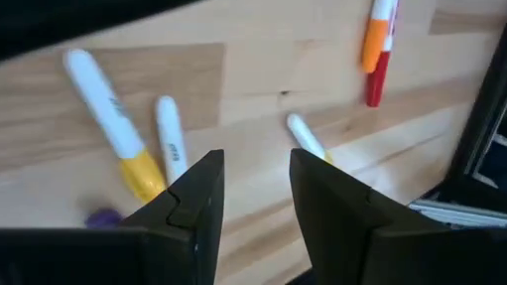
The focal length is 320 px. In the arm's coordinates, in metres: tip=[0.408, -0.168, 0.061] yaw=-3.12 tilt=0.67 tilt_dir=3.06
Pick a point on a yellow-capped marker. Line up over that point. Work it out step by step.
Yellow-capped marker: at (115, 130)
Spot straight below the gripper: (175, 110)
Gap right in the picture ≈ -0.029 m
Gap up in the picture ≈ 0.000 m
Picture right, in the arm's axes = (cos(yaw), sin(yaw)) = (cos(-3.12), sin(-3.12)) = (-1.000, -0.022)
Picture up, in the arm's axes = (-sin(yaw), cos(yaw)) = (0.022, -1.000)
Move = gap right * picture right + gap up * picture up = -0.029 * (-1.000, -0.022) + 0.000 * (0.022, -1.000) = (0.029, 0.001) m
New position = tip + move = (0.408, -0.168) + (0.029, 0.001) = (0.437, -0.167) m
Distance to move = sqrt(0.029^2 + 0.001^2) = 0.029 m
Lined up before moving (within 0.02 m)? 0.029 >= 0.02, so no
